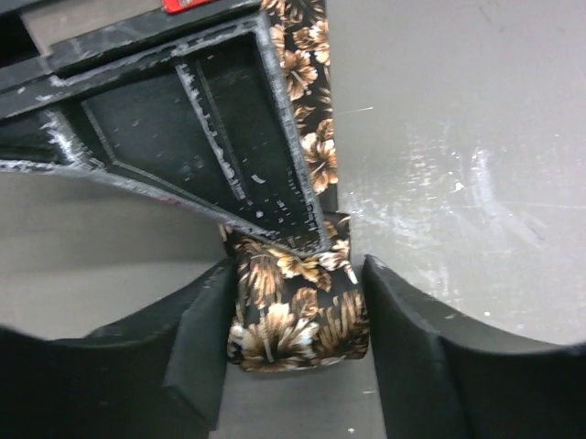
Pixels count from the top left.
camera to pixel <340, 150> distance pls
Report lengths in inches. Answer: About 6.3 in.
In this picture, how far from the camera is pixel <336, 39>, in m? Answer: About 0.171 m.
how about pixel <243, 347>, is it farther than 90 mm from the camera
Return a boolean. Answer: True
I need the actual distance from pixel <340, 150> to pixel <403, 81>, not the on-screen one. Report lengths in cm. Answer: About 4.5 cm.
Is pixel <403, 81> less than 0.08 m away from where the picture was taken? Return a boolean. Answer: False
